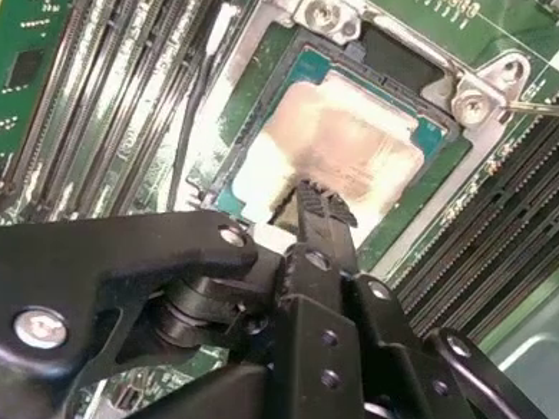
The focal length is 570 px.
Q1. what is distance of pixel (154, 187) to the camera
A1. Roughly 16.9cm

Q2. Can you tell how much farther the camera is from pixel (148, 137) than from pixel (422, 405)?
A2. Roughly 7.6cm

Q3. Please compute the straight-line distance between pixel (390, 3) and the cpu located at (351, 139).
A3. Roughly 3.4cm

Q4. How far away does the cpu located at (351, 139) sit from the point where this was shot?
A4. Roughly 15.3cm

